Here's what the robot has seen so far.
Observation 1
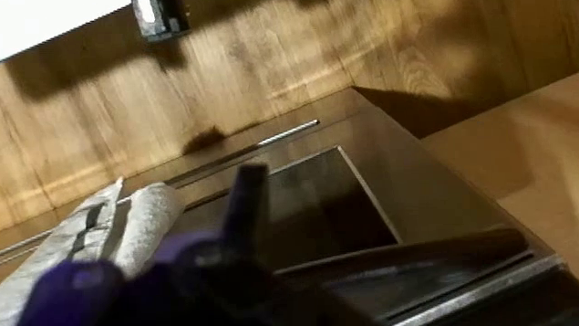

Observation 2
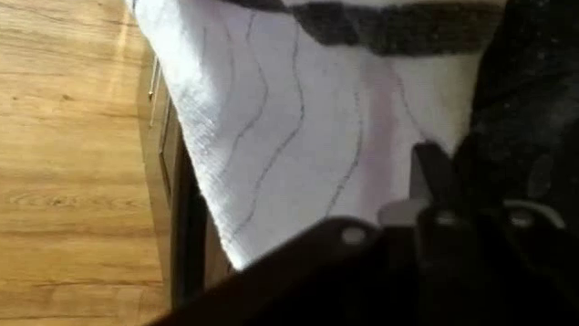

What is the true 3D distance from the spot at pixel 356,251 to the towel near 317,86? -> 0.08 m.
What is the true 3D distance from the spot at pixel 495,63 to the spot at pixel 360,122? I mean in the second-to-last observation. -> 0.51 m.
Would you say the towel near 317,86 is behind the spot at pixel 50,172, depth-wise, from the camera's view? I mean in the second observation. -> No.
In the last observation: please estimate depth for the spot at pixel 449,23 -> 0.17 m.
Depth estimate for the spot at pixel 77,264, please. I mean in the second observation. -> 1.42 m.
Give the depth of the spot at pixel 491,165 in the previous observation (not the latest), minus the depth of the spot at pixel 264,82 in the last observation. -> 0.80 m.
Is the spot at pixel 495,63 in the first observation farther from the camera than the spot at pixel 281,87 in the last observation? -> Yes.
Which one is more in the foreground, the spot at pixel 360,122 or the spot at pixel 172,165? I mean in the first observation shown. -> The spot at pixel 360,122.
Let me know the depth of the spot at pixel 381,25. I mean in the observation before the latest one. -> 1.34 m.
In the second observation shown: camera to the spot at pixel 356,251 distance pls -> 0.12 m.
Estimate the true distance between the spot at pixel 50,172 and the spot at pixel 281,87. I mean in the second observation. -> 1.20 m.
